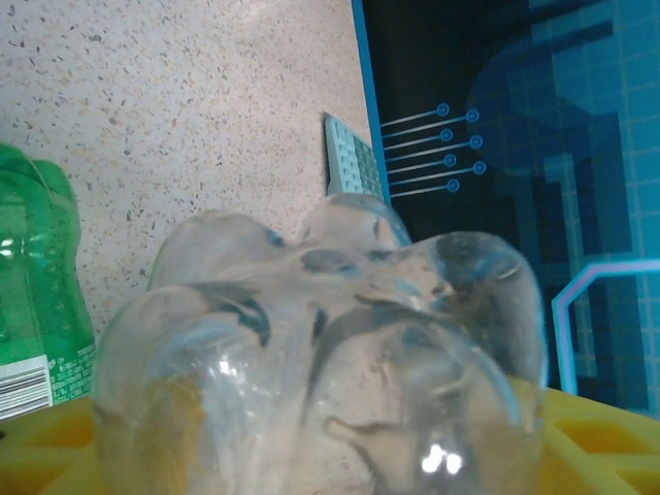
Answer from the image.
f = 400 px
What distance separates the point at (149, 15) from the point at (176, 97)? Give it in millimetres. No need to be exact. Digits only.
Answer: 50
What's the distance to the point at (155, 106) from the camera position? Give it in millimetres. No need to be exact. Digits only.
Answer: 243
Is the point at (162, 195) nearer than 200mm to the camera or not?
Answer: no
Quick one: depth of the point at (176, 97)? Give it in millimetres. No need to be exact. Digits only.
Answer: 259
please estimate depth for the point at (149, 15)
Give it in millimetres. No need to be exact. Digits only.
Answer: 246
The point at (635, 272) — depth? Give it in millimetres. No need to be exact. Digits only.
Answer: 493
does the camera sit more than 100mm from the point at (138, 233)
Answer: yes
